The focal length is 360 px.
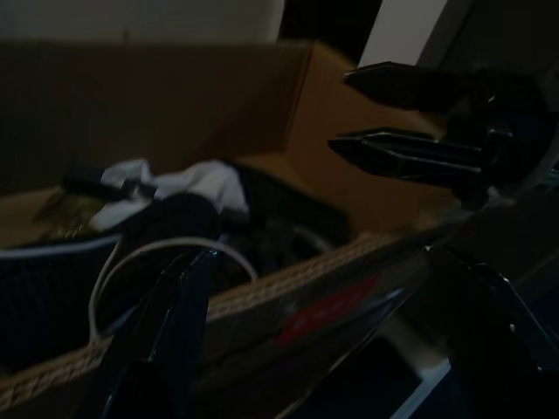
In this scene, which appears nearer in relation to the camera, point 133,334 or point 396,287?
point 133,334

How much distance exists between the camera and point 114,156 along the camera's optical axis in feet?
1.35

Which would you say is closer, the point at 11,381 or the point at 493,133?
the point at 11,381

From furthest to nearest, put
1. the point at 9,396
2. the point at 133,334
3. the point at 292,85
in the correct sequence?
the point at 292,85 → the point at 9,396 → the point at 133,334

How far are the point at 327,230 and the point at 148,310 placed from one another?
1.079 ft

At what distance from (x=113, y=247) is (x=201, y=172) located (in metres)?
0.14

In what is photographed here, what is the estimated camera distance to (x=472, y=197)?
0.20m

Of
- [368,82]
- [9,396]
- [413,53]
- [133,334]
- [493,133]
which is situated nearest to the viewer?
[133,334]

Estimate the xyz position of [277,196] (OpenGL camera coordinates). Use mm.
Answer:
(-8, 14, -425)

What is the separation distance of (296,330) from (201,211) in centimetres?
14.2

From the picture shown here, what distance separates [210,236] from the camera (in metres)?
0.33

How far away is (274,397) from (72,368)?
24.0cm

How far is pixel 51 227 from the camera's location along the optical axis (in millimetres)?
357

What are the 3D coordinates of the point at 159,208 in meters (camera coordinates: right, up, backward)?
(-0.116, 0.000, -0.328)

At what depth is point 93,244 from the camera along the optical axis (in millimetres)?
288

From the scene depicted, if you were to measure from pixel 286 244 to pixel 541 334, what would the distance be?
0.30 metres

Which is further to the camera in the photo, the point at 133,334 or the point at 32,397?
the point at 32,397

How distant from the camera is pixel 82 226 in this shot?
33.0 cm

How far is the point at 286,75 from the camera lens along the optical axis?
18.10 inches

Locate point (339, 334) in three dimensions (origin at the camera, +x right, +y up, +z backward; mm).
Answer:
(60, -138, -384)

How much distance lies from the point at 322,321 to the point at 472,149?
0.626ft

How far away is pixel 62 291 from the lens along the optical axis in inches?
10.39

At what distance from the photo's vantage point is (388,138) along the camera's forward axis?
18.0cm
